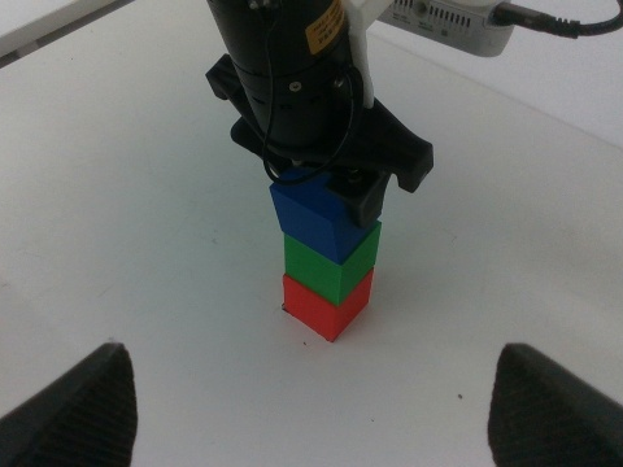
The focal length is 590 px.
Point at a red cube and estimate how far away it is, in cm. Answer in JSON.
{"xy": [323, 308], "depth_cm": 43.8}
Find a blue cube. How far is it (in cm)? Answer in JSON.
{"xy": [318, 215], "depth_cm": 35.2}
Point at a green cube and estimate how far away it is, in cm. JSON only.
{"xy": [329, 266], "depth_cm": 39.5}
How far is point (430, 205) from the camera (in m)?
0.553
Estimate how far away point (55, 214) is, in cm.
56.1
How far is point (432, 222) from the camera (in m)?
0.539
